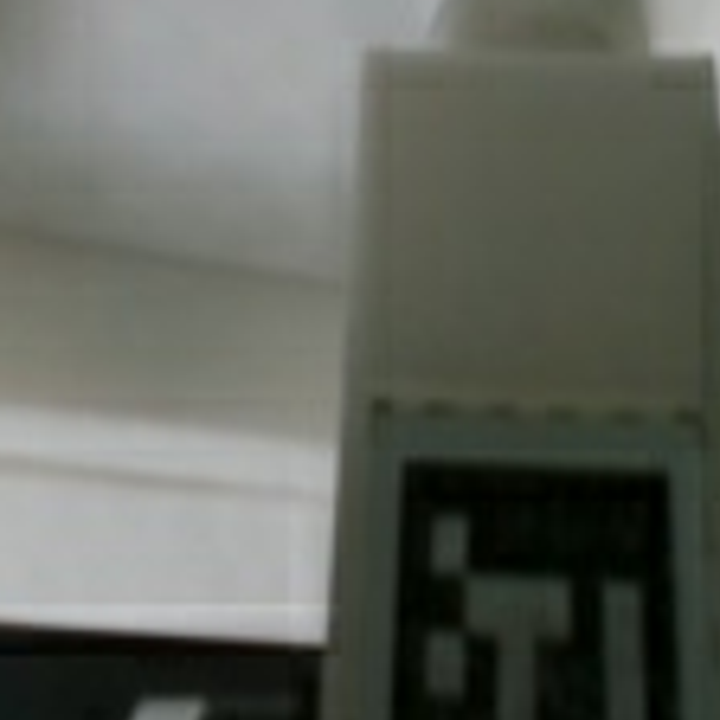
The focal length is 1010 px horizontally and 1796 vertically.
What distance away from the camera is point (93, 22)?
170mm

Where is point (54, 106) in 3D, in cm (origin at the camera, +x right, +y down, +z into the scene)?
(-5.1, -2.4, 17.6)

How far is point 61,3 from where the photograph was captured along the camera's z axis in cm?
16.9

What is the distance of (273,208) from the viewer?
183mm

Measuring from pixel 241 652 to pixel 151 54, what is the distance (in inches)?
3.43

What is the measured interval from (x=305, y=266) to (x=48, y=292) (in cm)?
4.4

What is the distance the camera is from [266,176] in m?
0.181

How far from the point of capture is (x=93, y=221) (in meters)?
0.184

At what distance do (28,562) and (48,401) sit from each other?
1.8 centimetres

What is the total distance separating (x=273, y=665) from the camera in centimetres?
23.2

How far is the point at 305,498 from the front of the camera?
0.578 feet

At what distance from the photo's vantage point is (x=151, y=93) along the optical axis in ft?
0.573

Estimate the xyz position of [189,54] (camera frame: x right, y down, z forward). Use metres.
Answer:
(-0.029, -0.029, 0.172)

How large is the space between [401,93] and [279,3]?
9.2cm

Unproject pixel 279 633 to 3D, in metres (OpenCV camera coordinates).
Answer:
(-0.014, 0.027, 0.185)

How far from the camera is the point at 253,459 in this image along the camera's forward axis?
0.174m

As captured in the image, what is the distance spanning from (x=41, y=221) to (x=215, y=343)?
0.033 meters
